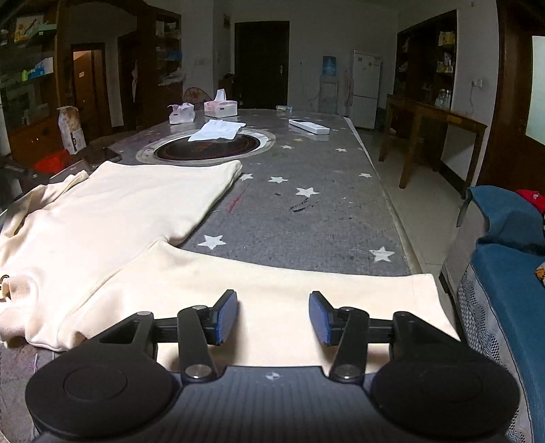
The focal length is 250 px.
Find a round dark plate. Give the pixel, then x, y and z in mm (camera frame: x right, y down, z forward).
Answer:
(208, 148), at (-136, -186, 508)

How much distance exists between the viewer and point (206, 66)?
3468mm

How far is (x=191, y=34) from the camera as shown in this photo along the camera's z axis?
311.0 cm

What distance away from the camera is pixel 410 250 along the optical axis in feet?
0.761

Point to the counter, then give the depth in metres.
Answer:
(307, 218), 0.271 metres

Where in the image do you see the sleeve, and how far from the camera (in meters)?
(273,290), 0.174 meters

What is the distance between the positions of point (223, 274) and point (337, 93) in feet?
16.287

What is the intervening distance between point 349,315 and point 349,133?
0.670 m

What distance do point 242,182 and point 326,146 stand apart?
25.7 cm

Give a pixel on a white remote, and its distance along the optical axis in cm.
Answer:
(308,127), 62.7 cm

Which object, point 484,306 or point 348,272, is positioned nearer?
point 348,272

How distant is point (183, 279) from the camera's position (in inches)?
6.98

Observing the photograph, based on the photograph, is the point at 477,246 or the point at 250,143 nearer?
the point at 250,143

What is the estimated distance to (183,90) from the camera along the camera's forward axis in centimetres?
369.1

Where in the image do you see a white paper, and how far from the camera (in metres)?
(218, 131), 0.610 metres

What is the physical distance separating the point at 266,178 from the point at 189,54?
175.57 inches

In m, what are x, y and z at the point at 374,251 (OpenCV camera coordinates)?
(0.097, 0.015, 0.226)

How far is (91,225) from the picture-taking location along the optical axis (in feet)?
0.799

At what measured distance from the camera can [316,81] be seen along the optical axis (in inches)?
162.24

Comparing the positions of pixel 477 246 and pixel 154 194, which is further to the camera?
pixel 477 246

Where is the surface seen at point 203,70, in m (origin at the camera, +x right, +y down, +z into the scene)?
(-1.155, -2.797, 3.495)

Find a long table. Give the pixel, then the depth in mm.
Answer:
[327, 211], 283 mm

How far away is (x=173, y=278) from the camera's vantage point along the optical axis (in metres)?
0.177
